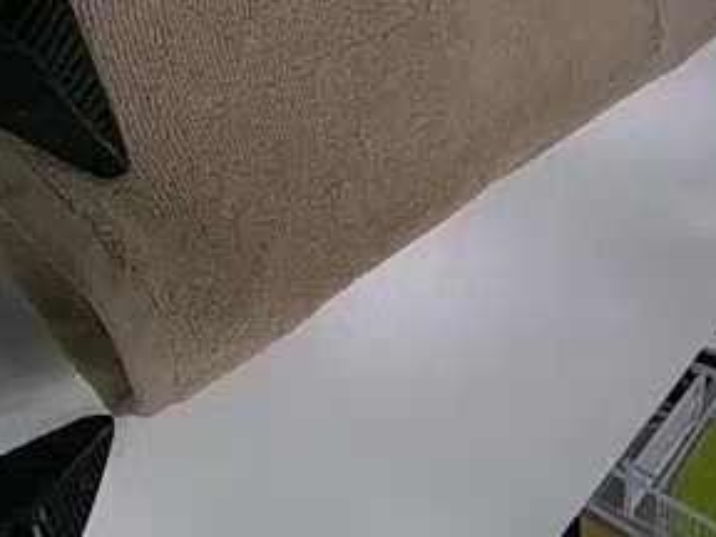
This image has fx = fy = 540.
The towel at column 292, row 140 and the surface at column 523, row 90 are 14.5 cm apart.
From where the picture was taken, the towel at column 292, row 140 is about 19.9 cm away.
Between the surface at column 689, row 394 and the surface at column 408, row 523, the one more in the foreground is the surface at column 408, row 523.
The range from the camera to the surface at column 471, row 381 is 35.1 cm.
From the viewpoint of this photo, the surface at column 523, row 90 is 28.4 cm away.
The Euclidean distance from the surface at column 441, row 399 to the surface at column 689, row 394 measures 211.5 cm.
